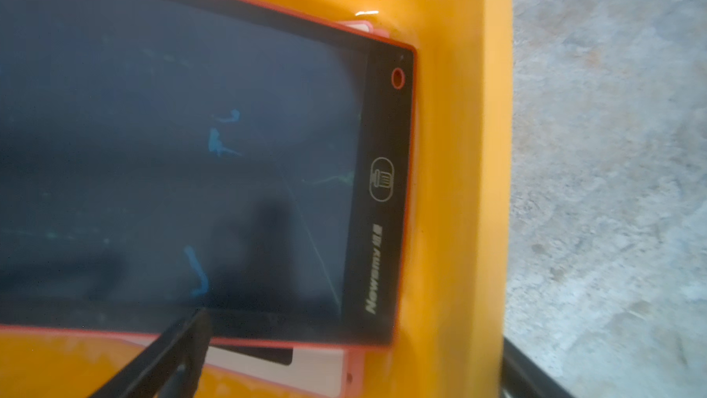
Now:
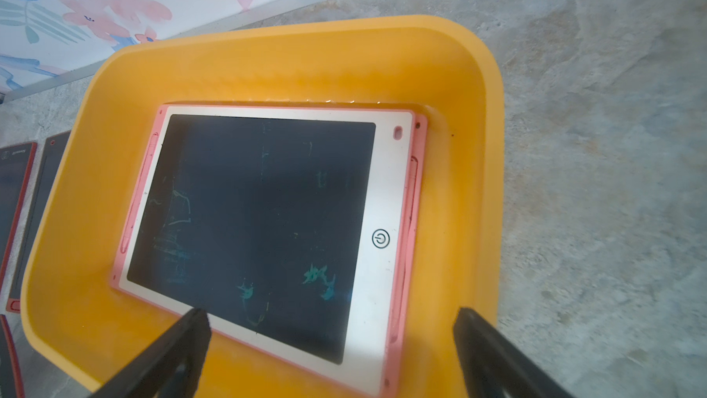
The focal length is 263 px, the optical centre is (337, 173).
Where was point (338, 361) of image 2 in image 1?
[286, 360]
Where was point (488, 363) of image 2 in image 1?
on the gripper
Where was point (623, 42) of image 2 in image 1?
out of view
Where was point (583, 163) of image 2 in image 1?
[582, 81]
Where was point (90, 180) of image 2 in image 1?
out of view
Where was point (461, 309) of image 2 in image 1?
moved
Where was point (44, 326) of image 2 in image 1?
out of view
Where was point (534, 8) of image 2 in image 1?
out of view
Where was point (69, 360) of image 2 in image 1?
out of view
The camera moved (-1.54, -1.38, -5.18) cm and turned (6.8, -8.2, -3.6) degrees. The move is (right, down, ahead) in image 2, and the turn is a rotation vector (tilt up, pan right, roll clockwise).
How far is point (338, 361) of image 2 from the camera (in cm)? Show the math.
Match in image 1: (286, 360)
Lens distortion: small, but non-square pixels can throw off triangulation
Estimated depth ~ 18.4 cm
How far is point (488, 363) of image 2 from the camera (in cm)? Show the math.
Match in image 1: it moves with the camera, so can't triangulate
Estimated depth ~ 7.7 cm
